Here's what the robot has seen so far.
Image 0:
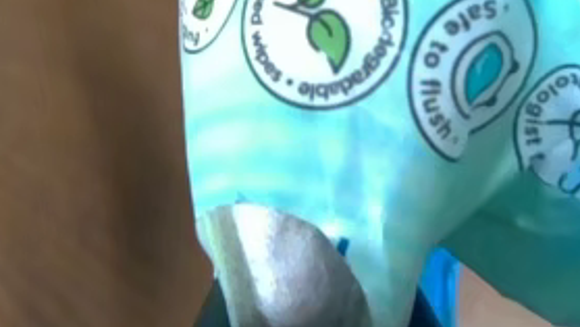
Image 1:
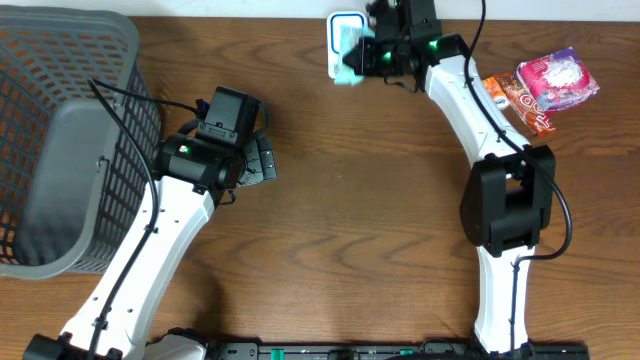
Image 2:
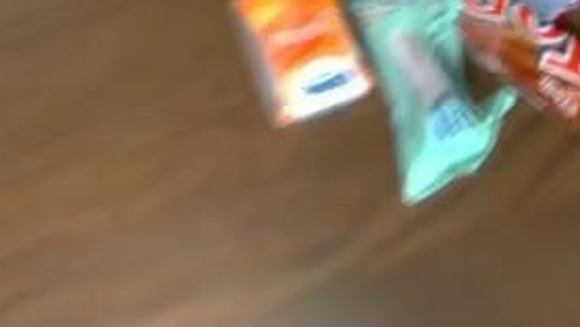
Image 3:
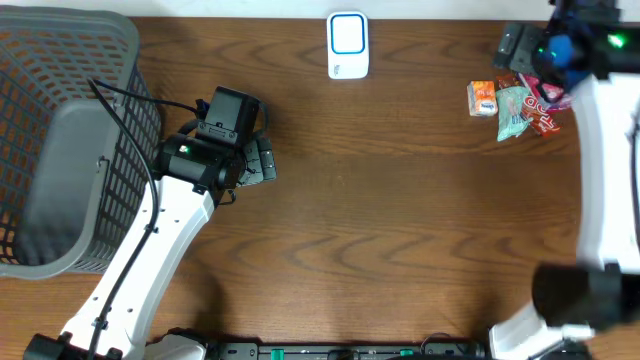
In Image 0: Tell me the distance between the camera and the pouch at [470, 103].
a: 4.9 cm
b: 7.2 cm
b

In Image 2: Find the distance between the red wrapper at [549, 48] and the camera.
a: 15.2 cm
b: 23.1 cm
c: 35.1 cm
c

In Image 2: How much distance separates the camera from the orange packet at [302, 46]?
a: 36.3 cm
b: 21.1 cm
a

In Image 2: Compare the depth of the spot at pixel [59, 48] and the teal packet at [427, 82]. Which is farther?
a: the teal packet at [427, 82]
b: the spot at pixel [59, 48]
b

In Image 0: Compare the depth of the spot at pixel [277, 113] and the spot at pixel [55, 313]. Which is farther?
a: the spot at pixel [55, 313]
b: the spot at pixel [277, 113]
a

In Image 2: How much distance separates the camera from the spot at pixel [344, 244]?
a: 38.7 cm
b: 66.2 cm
a

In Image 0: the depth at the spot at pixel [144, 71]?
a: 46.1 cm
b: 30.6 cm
b

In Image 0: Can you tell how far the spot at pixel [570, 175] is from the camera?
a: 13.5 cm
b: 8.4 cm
b

